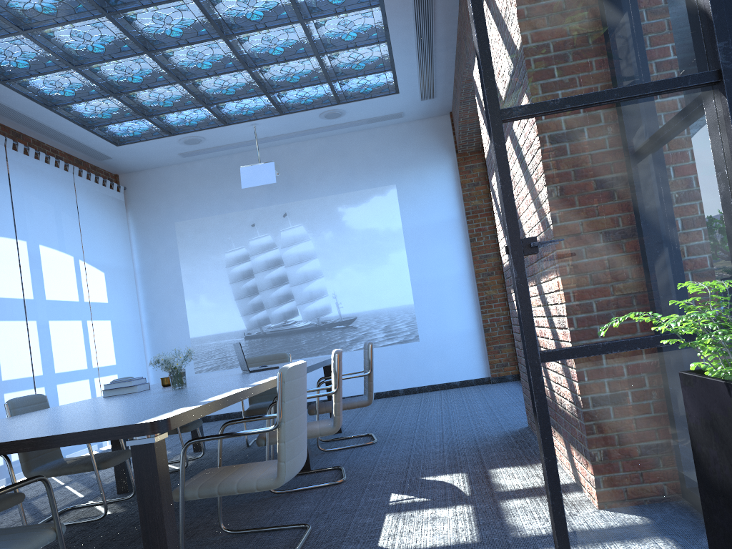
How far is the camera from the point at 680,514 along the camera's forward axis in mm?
2070

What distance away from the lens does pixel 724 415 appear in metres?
0.94

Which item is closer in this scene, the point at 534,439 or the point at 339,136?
the point at 534,439

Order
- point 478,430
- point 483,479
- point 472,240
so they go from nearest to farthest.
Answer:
1. point 483,479
2. point 478,430
3. point 472,240

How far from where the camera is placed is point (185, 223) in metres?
9.77

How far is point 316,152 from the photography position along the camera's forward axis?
9.58m

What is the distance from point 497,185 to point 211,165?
325 inches

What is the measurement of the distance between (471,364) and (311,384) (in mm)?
2389

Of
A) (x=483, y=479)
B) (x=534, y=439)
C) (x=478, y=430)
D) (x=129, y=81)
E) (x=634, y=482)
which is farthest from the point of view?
(x=129, y=81)

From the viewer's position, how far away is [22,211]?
7260mm

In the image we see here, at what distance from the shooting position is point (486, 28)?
2.15m

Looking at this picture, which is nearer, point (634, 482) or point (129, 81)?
point (634, 482)

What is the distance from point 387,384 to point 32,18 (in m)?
6.25

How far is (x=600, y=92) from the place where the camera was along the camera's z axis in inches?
83.5

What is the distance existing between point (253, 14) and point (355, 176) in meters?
3.91

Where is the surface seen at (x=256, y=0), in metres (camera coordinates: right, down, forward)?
(-0.95, -2.61, 5.53)

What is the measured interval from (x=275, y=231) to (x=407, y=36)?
12.8 feet

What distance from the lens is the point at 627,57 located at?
2133mm

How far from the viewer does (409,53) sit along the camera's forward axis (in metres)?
7.05

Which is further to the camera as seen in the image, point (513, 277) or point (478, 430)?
point (478, 430)

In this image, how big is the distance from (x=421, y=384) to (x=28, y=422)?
6.45m

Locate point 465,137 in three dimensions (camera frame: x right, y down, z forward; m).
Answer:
(1.37, -2.25, 8.78)

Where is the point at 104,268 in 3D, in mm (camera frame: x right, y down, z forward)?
(-3675, -440, 8885)
